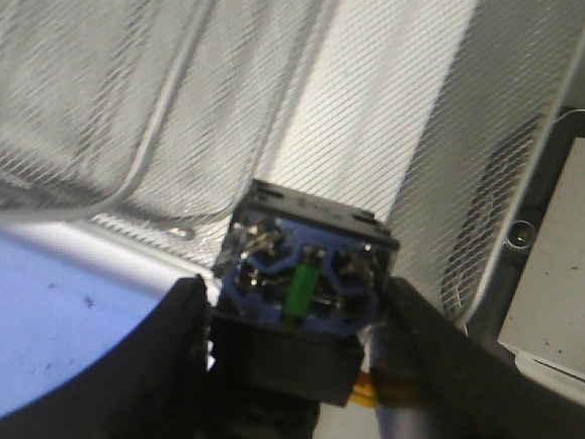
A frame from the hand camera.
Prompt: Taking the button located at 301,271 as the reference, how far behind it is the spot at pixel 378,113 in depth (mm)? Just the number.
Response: 225

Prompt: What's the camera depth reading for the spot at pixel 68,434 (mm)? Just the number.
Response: 62

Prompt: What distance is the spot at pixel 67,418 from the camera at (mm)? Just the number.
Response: 66

